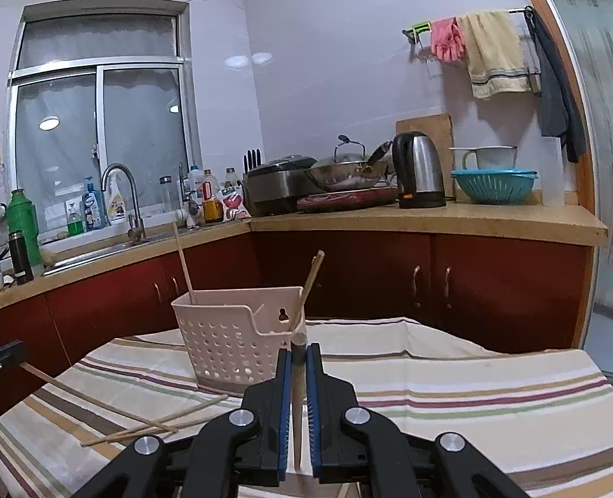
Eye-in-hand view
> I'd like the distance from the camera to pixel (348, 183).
1070 mm
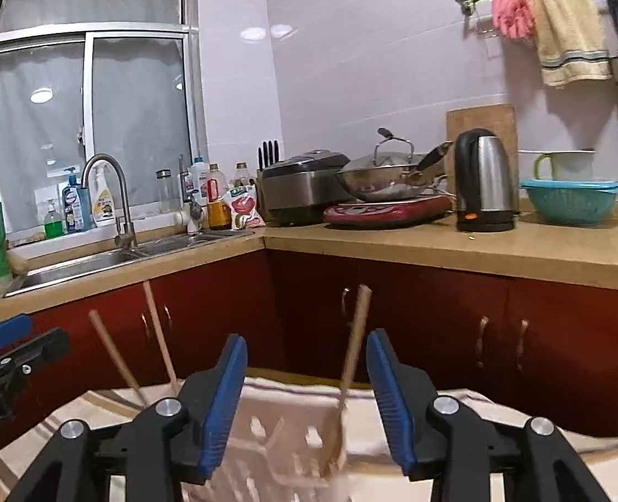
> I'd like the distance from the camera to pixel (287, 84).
1629 mm
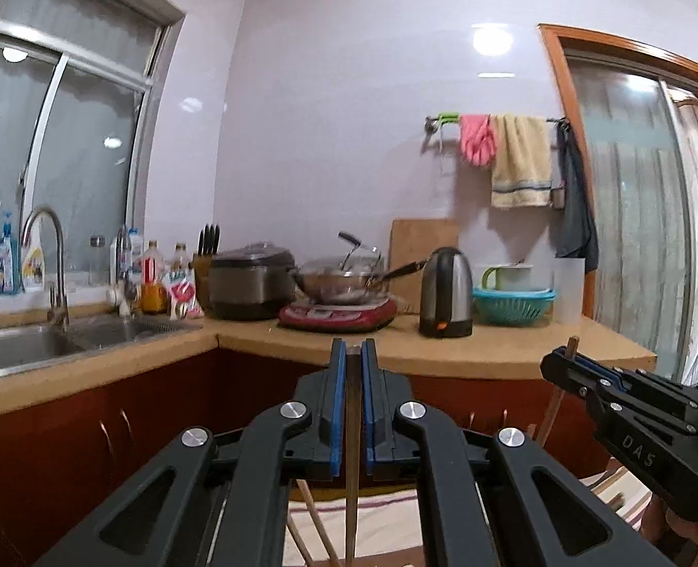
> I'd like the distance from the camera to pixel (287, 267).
1060 mm
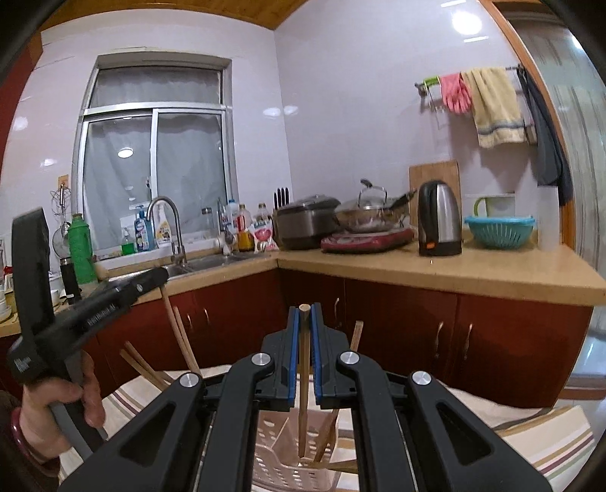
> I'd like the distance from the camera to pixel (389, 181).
1094 mm
